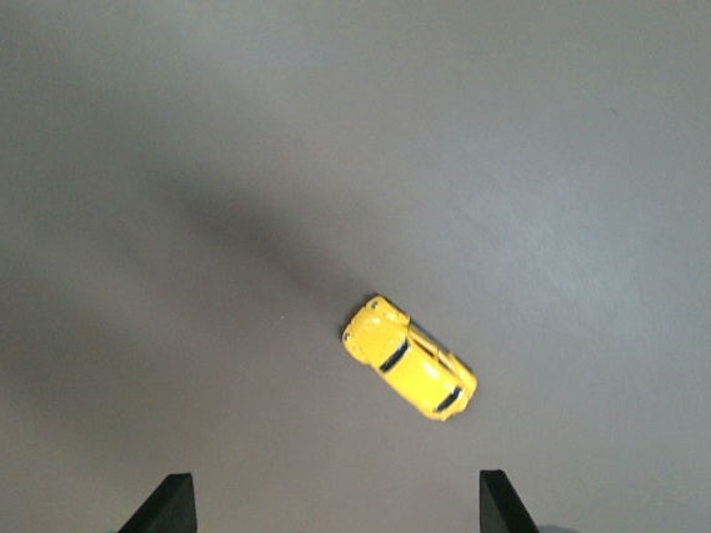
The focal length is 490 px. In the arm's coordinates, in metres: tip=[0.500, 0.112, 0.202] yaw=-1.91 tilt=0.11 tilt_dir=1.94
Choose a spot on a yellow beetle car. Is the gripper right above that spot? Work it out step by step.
Yellow beetle car: at (382, 337)
Where the gripper would land: (371, 346)
Error right in the image ~ 0.007 m
Error up in the image ~ 0.006 m
Image right, in the arm's axes = (cos(yaw), sin(yaw)) = (cos(-1.91), sin(-1.91)) = (-0.333, -0.943)
Image up, in the arm's axes = (-sin(yaw), cos(yaw)) = (0.943, -0.333)
Move = error right * image right + error up * image up = 0.007 * (-0.333, -0.943) + 0.006 * (0.943, -0.333) = (0.003, -0.009) m
New position = tip + move = (0.500, 0.112) + (0.003, -0.009) = (0.503, 0.103) m
Length of the move = sqrt(0.003**2 + (-0.009)**2) = 0.009 m
Lined up (within 0.02 m)? 0.009 < 0.02, so yes
